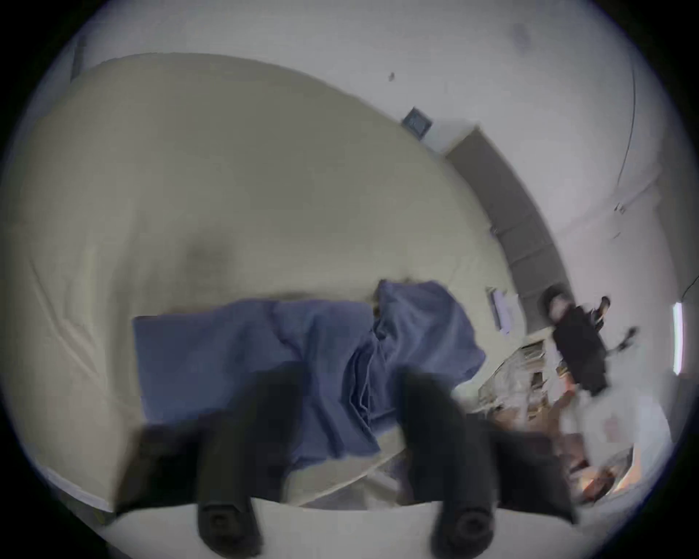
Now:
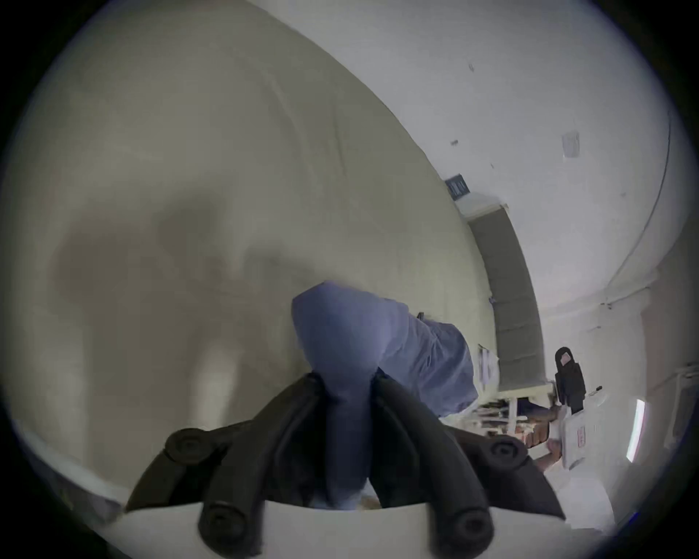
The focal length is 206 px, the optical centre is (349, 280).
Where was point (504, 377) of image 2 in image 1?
[531, 315]
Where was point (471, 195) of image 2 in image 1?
[435, 126]
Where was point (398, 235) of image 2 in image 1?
[287, 184]
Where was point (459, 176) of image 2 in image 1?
[414, 110]
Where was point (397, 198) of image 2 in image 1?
[292, 144]
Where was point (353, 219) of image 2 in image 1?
[195, 193]
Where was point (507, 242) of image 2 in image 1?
[492, 164]
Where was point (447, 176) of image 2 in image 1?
[402, 114]
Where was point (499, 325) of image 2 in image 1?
[510, 258]
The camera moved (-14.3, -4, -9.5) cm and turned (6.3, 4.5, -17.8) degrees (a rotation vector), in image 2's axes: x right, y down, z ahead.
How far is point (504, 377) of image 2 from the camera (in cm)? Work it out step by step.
Same point in image 1: (531, 315)
Lens distortion: too large to triangulate
Depth by eye: about 78.0 cm
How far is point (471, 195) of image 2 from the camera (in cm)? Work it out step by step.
Same point in image 1: (435, 126)
Lens distortion: too large to triangulate
Depth by eye: about 115.9 cm
